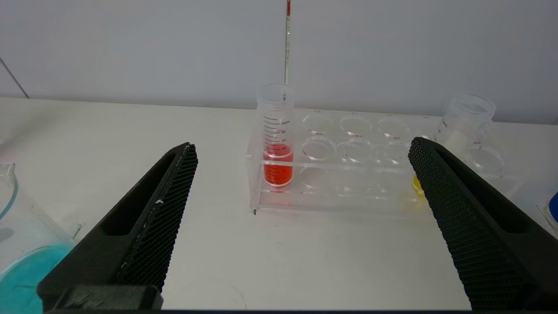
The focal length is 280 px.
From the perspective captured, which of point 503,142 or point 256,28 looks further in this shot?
point 503,142

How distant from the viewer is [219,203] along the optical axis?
293mm

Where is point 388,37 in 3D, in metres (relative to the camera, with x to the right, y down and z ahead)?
(0.131, -0.150, 0.345)

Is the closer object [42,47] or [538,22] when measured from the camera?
[538,22]

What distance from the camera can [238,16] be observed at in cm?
33.6

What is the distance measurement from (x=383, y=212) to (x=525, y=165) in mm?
203

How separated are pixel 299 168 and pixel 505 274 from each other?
254mm

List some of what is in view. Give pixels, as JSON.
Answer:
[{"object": "beaker", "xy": [17, 235]}]

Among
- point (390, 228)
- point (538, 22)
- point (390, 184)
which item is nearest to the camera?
point (390, 228)

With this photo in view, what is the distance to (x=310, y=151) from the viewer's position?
0.323 metres

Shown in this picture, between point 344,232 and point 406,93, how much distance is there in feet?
0.772

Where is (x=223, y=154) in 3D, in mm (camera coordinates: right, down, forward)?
(-70, -8, 345)

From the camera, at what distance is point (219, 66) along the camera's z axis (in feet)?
1.253

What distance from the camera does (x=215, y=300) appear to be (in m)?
0.226

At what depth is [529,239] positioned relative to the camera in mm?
72

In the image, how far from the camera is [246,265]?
0.247m

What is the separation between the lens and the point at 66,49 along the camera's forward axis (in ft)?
1.232

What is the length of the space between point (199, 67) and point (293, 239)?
26.3 centimetres
